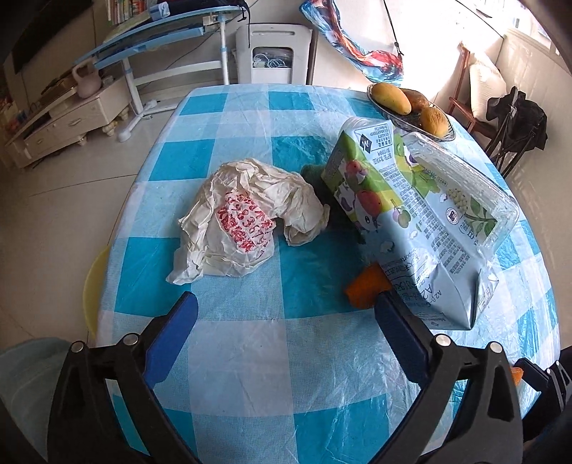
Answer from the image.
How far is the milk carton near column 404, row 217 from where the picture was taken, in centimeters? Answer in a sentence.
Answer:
The milk carton near column 404, row 217 sits 9.5 centimeters from the camera.
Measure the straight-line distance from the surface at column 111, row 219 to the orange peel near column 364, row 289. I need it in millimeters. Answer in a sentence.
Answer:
The distance from the surface at column 111, row 219 to the orange peel near column 364, row 289 is 867 millimeters.
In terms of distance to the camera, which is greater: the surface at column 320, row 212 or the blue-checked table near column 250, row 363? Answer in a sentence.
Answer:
In terms of distance to the camera, between the surface at column 320, row 212 and the blue-checked table near column 250, row 363 the larger belongs to the surface at column 320, row 212.
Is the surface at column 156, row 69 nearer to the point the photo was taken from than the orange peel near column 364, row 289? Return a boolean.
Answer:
False
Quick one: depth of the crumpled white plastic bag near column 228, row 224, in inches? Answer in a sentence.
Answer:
Measured from the camera, the crumpled white plastic bag near column 228, row 224 is 4.5 inches away.
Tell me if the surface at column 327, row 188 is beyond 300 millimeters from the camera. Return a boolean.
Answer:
False
